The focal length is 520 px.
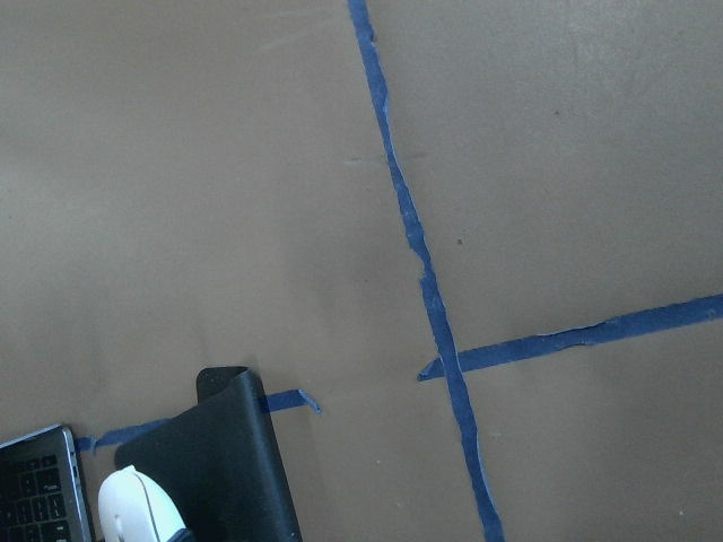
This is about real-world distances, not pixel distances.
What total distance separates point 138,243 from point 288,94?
0.485 feet

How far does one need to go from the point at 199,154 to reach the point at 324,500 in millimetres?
224

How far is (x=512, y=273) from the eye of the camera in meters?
0.25

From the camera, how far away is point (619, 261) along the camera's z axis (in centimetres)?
23.1

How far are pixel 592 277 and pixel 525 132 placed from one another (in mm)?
75

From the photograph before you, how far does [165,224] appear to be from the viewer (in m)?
0.35

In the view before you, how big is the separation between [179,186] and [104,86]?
0.352 feet

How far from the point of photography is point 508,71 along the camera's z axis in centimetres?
25.4

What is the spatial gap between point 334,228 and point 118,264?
0.568 ft

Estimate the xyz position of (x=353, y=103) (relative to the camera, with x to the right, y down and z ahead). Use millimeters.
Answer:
(-5, -92, 289)

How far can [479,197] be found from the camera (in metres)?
0.26

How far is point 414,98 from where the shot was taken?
0.27 m

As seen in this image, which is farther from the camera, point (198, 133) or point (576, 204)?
point (198, 133)

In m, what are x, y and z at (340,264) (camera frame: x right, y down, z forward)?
(-0.012, -0.002, 0.290)

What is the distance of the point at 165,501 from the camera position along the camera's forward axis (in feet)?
0.93

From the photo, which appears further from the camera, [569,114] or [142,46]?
[142,46]

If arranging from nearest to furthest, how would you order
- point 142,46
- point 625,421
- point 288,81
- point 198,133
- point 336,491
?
point 625,421
point 336,491
point 288,81
point 198,133
point 142,46

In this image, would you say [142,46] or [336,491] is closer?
[336,491]

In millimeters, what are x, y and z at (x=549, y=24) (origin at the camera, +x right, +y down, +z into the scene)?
(88, -116, 247)

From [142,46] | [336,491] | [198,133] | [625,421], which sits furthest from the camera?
[142,46]

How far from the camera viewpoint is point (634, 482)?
0.743 feet

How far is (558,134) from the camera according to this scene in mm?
244

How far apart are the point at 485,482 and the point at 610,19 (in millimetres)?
223
